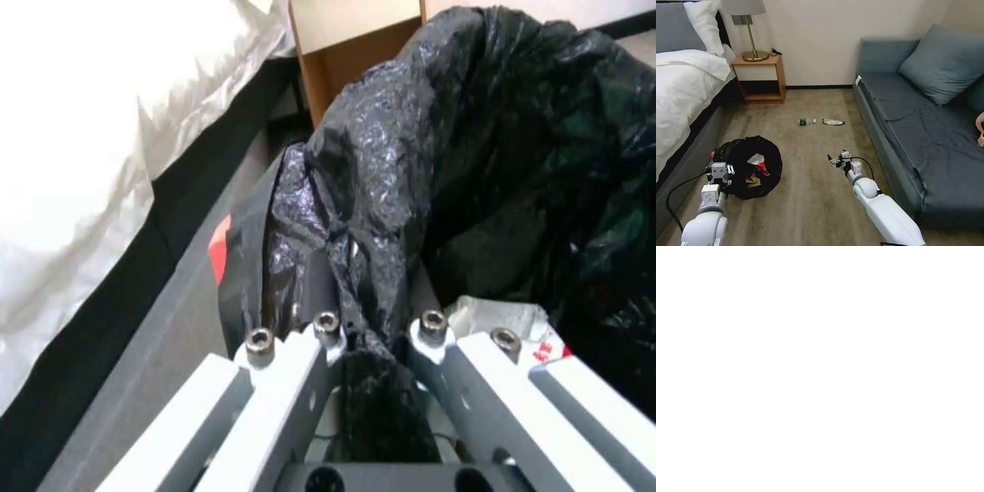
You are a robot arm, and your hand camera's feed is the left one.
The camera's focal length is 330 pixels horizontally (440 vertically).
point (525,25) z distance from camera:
15.1 cm
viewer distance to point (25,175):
30.8 cm
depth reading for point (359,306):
9.9 cm
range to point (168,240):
55.9 cm
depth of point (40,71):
33.1 cm
